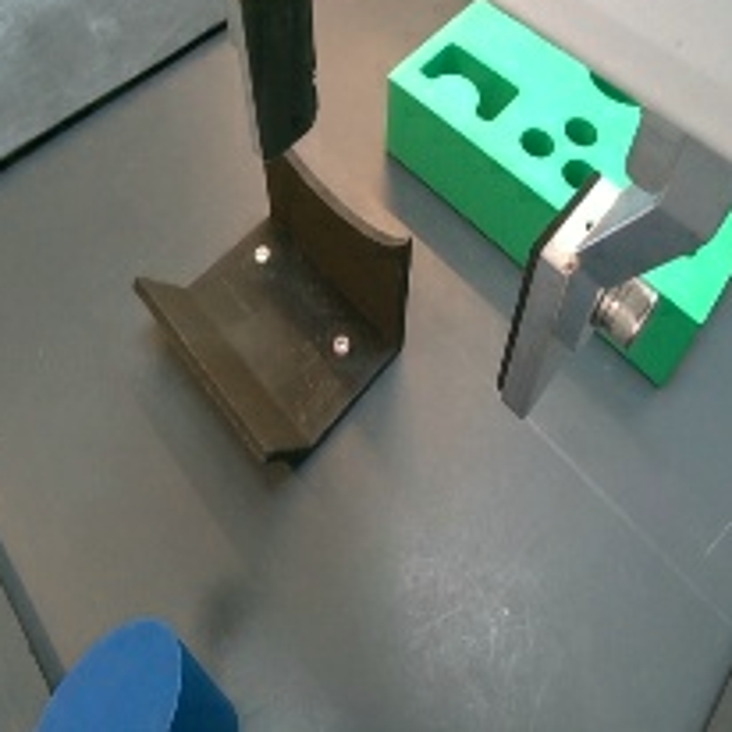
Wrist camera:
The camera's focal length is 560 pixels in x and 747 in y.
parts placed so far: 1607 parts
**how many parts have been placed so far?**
1607 parts have been placed so far.

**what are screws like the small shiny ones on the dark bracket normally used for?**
fastening parts together

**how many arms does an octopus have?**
an octopus has eight arms.

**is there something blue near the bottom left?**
yes, there is

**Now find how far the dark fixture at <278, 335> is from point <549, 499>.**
17.2 cm

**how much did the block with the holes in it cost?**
can't tell from the photo

